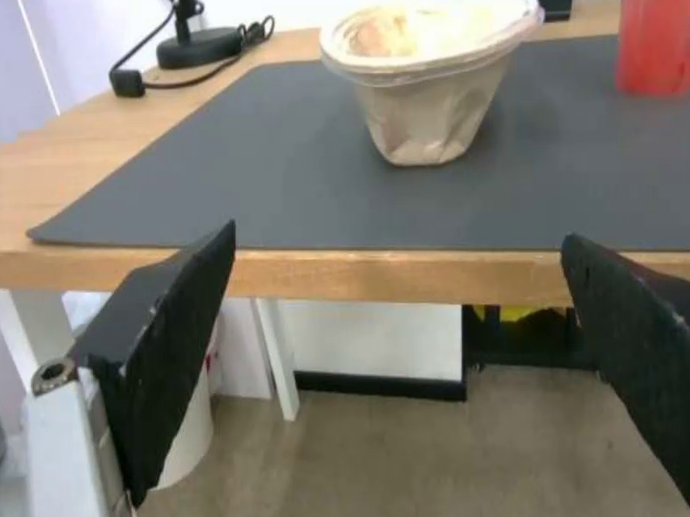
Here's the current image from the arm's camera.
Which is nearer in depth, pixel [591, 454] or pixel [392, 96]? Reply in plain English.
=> The nearer one is pixel [392, 96].
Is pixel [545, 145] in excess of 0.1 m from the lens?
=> yes
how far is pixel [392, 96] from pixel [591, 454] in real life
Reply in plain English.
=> It comes to 0.938 m.
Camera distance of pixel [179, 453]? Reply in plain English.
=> About 1.031 m from the camera.
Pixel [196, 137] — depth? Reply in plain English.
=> I'd estimate 0.387 m.
